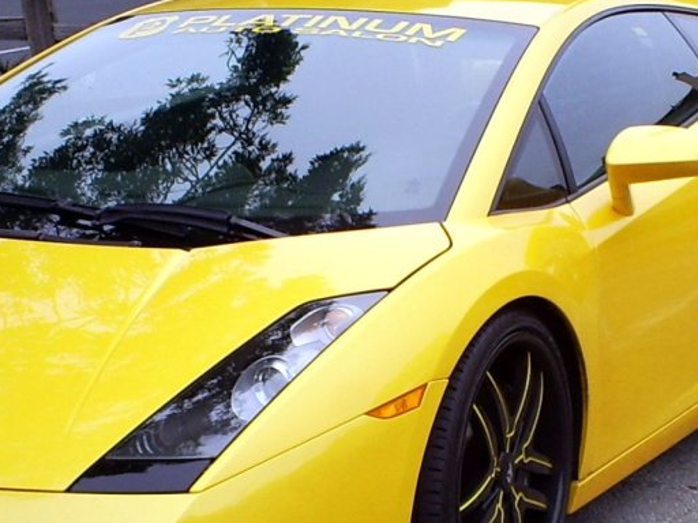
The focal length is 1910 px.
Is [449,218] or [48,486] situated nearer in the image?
[48,486]

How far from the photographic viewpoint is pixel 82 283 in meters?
3.77

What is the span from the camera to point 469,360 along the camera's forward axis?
370cm

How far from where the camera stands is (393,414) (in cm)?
350

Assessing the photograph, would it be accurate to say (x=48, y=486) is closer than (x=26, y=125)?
Yes

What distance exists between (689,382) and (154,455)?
172 cm

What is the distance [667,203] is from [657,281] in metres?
0.19

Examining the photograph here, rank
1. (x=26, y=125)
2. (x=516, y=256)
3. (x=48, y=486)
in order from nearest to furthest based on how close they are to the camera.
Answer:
1. (x=48, y=486)
2. (x=516, y=256)
3. (x=26, y=125)

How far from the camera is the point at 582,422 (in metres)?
4.15

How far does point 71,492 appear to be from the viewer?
3257 millimetres

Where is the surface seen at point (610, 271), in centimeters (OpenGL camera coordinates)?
(58, -2, -423)

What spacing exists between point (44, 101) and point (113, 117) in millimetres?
290

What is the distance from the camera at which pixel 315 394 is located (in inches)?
135

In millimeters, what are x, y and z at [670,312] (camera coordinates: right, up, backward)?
(752, -120, -4464)

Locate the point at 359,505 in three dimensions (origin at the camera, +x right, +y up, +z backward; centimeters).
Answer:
(2, -44, -344)

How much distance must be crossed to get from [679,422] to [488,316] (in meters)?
0.99

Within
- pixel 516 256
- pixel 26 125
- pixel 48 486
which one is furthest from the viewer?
pixel 26 125

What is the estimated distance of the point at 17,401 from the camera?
3.46 metres

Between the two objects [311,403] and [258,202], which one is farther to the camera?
[258,202]

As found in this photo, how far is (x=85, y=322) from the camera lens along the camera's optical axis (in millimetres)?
3641

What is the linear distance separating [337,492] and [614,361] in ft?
3.45

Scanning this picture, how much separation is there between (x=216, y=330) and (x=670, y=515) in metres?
1.55

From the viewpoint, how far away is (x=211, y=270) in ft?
12.4
